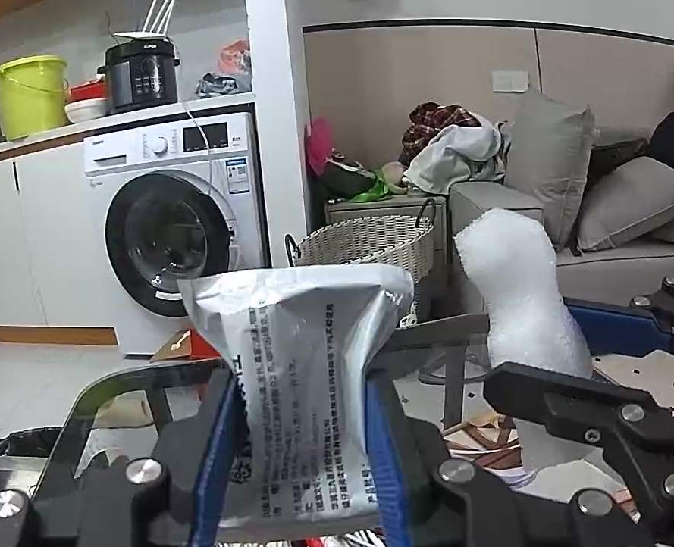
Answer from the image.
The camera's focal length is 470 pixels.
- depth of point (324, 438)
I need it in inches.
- It's about 4.7 inches away.
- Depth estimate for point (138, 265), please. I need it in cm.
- I'd say 146.2 centimeters.
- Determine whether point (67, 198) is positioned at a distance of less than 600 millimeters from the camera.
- No.
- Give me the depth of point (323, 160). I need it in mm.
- 1589 millimeters, roughly.
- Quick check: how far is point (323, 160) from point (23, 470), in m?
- Roughly 1.329 meters in a straight line.
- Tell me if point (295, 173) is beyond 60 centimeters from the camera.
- Yes.
